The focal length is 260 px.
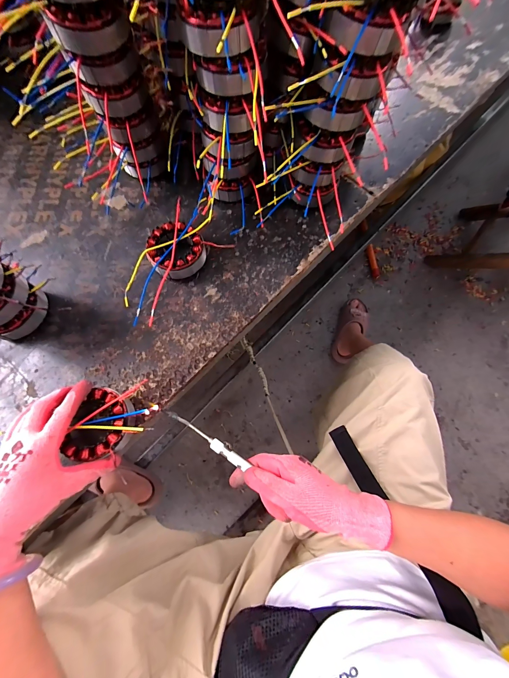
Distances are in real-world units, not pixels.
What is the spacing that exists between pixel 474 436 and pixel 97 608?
105.8 cm

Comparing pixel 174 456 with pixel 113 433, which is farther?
pixel 174 456

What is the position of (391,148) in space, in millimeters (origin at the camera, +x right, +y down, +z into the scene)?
(271, -378, 525)

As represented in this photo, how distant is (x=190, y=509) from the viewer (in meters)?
0.81

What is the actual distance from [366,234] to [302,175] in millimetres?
623

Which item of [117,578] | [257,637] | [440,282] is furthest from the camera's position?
[440,282]

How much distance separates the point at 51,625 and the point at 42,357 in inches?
11.88

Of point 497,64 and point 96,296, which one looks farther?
point 497,64

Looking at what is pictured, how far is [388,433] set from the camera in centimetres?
47.3

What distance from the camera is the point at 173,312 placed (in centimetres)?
40.6

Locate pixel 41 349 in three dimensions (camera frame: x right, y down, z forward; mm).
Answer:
(-309, 15, 385)

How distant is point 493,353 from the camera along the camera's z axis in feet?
3.06

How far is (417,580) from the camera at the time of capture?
335 millimetres

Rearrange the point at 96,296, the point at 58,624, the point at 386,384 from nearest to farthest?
the point at 58,624 < the point at 96,296 < the point at 386,384

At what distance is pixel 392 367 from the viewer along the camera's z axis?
0.54 meters

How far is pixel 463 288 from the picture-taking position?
1.00 meters

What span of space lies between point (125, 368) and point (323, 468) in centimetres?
37.2

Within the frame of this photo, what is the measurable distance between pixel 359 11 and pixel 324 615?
633 mm

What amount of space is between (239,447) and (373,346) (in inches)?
20.46

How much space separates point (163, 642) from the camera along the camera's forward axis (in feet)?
0.96

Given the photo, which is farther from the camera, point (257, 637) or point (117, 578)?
point (117, 578)

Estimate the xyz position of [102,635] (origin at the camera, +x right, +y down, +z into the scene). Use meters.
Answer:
(-0.157, 0.306, 0.273)

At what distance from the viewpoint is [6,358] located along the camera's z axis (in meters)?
0.38
